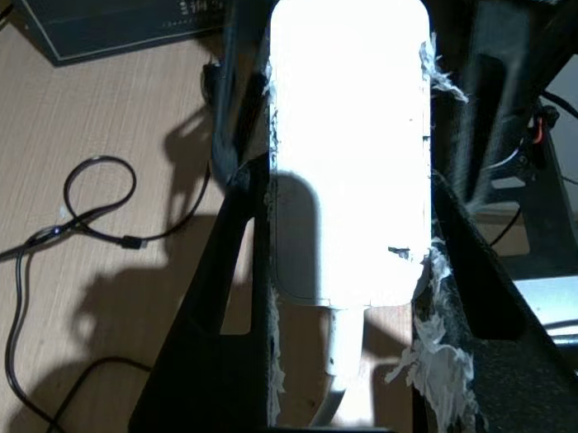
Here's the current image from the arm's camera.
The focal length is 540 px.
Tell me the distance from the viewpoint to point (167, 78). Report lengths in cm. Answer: about 56.1 centimetres
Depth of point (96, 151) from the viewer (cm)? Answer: about 52.8 centimetres
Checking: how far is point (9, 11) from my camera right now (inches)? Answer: about 23.8 inches
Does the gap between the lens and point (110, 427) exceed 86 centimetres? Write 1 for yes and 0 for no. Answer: 0
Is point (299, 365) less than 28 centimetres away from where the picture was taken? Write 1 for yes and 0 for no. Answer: 0
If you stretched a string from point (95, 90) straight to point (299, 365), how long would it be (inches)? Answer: about 13.9 inches
